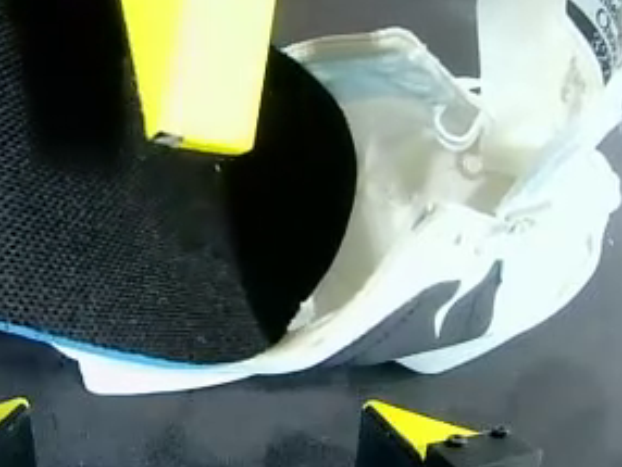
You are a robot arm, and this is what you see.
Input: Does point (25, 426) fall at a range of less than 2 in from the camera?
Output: No
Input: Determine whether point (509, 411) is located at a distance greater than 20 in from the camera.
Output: No
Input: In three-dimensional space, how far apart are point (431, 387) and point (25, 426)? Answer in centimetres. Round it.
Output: 18 cm
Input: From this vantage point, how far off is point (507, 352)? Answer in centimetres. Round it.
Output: 23 cm
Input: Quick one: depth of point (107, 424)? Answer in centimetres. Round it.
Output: 18 cm
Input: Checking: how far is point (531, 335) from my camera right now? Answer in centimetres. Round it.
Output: 24 cm
